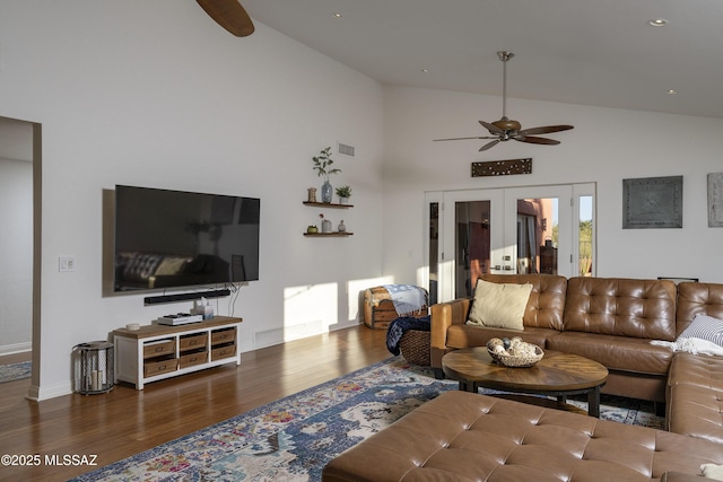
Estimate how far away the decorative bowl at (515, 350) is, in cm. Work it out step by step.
Endpoints: (487, 351), (544, 351)
True size ≈ 37.6 cm
Apparent size = 544 - 487 = 57 px
Focal length ≈ 510 px
Distance from the camera = focal length * true size / apparent size = 510 * 37.6 / 57 = 336.4 cm
